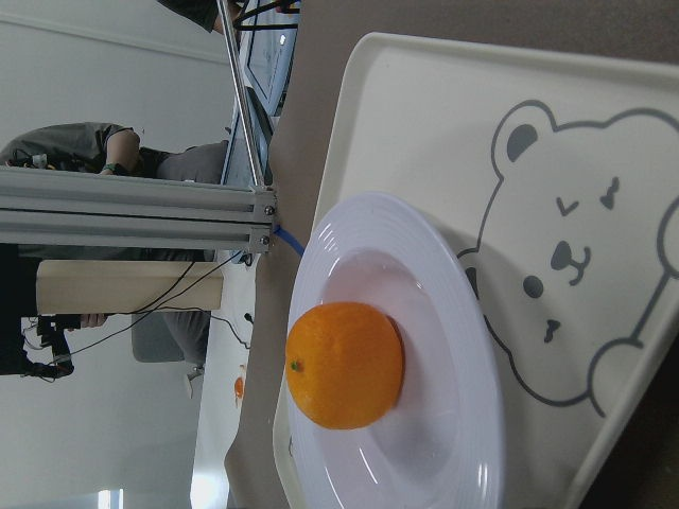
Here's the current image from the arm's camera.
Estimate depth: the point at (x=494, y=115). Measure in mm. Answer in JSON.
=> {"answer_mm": 226}
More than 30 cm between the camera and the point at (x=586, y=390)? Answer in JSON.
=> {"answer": false}
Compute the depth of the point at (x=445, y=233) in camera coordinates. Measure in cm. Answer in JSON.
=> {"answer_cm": 25.7}
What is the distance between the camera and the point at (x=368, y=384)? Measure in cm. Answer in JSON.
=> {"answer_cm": 26.7}
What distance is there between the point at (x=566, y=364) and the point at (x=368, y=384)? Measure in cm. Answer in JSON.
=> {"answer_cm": 11.0}
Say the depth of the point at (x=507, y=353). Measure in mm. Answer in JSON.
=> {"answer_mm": 215}
